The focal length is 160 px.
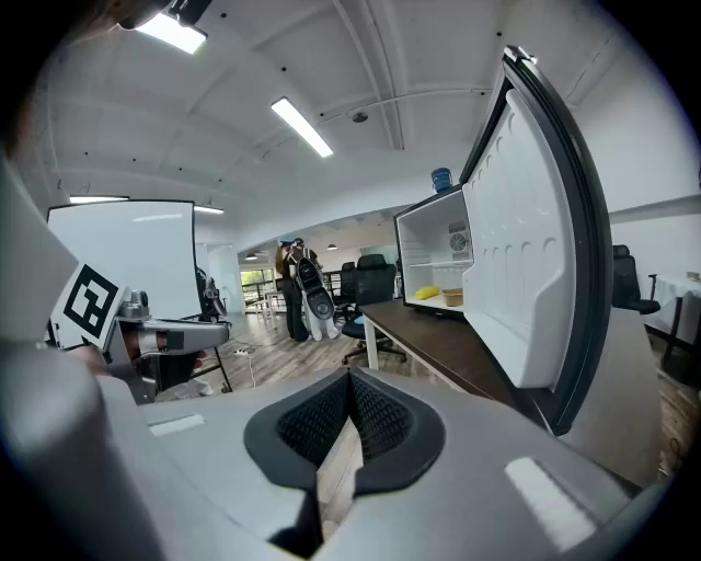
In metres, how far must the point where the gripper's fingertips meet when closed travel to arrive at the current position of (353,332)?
1.455

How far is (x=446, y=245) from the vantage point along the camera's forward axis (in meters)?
0.773

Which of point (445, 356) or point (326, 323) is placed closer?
point (445, 356)

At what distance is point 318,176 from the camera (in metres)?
3.506

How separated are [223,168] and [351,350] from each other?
4262mm

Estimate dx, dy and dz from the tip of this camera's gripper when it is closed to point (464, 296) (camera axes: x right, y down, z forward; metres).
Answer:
(0.338, -0.010, 0.321)

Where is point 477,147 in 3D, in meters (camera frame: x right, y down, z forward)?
(0.263, -0.282, 0.239)

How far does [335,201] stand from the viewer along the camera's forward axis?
3.545m

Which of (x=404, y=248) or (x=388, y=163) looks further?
(x=388, y=163)

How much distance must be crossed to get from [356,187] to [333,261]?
2155mm

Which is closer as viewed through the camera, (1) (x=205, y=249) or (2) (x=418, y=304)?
(2) (x=418, y=304)

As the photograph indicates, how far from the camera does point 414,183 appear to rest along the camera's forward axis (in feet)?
9.889

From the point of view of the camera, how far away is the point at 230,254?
15.577ft

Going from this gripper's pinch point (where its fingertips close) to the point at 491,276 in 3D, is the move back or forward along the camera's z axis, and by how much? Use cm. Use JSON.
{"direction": "forward", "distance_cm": 23.0}

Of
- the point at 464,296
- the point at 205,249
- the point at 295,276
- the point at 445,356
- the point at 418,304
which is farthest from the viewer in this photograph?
the point at 205,249

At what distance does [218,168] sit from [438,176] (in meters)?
4.189

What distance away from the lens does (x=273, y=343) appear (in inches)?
96.92

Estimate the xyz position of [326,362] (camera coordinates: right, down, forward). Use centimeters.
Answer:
(-28.1, 93.0, 179.3)

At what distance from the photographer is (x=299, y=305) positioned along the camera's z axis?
2394 mm

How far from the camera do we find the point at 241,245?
459.5 cm

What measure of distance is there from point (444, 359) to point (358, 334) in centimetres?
117.1

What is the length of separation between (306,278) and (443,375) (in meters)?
2.035

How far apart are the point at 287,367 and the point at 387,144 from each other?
4343mm

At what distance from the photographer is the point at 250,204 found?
4188 mm

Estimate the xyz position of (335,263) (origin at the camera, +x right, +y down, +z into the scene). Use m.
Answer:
(-0.454, -0.531, 4.791)

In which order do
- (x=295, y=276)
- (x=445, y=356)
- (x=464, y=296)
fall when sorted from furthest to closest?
(x=295, y=276), (x=464, y=296), (x=445, y=356)

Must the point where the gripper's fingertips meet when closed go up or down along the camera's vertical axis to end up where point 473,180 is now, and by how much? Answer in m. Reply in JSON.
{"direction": "up", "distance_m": 0.319}
